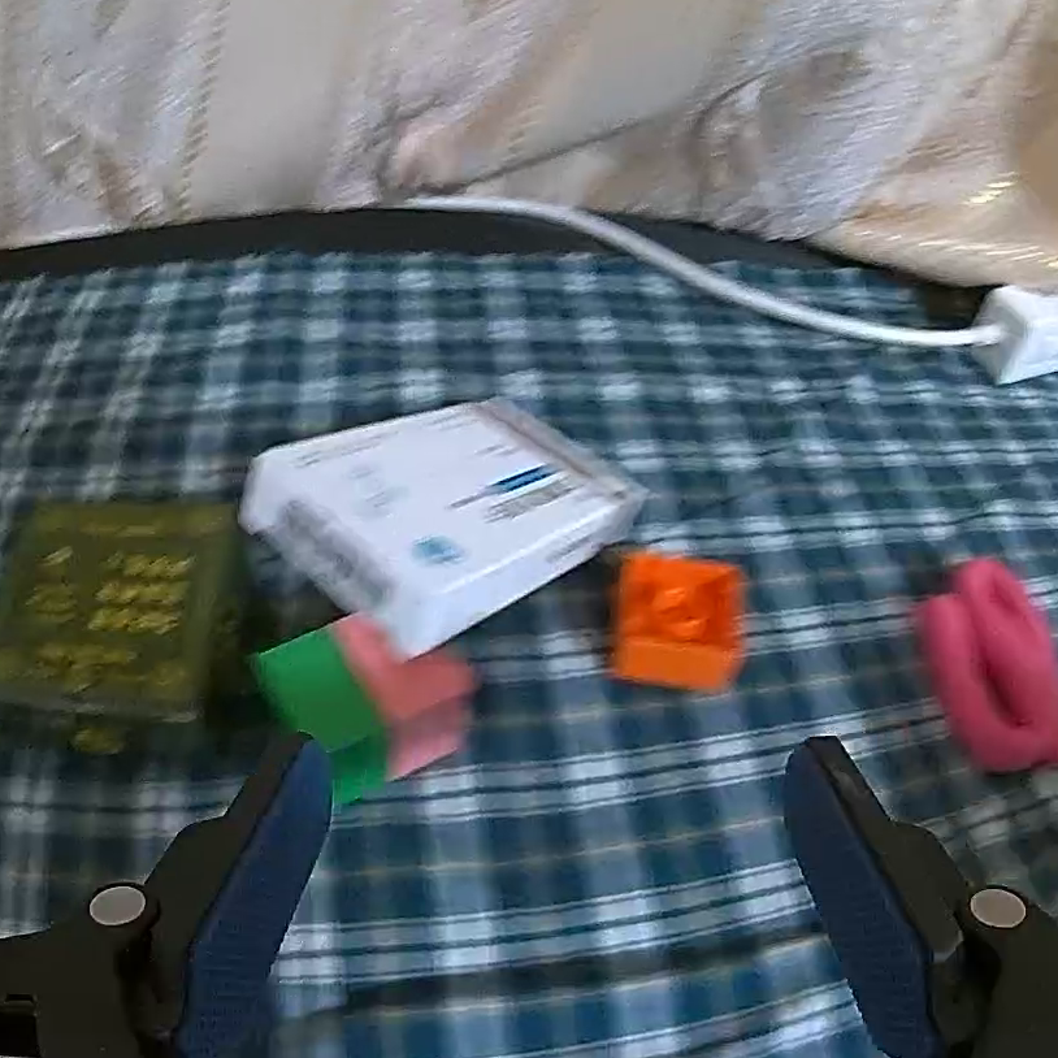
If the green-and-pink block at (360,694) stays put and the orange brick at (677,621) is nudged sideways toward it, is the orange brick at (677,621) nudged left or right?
Left.
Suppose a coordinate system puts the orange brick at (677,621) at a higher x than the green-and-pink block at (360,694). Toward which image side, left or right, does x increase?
Right.
